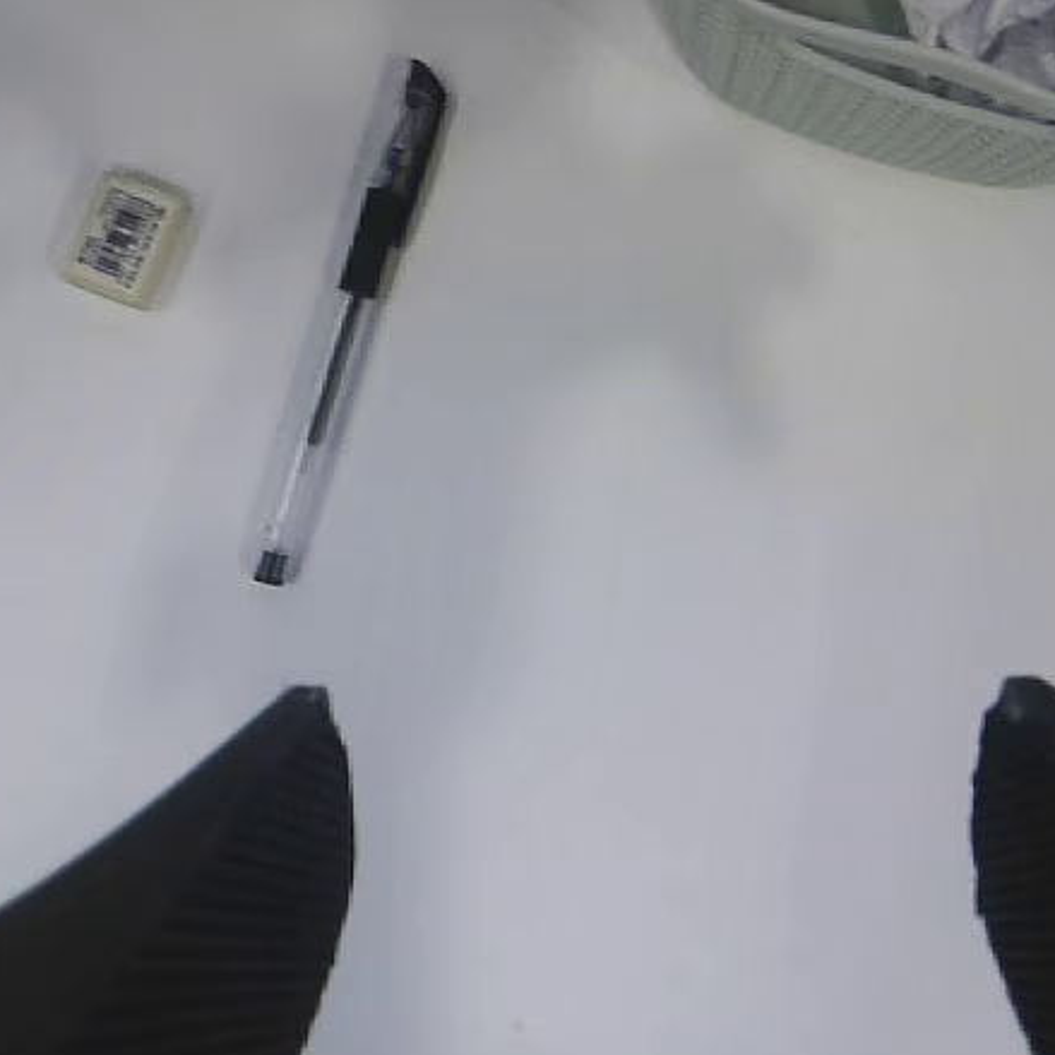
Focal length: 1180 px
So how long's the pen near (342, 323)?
0.150 m

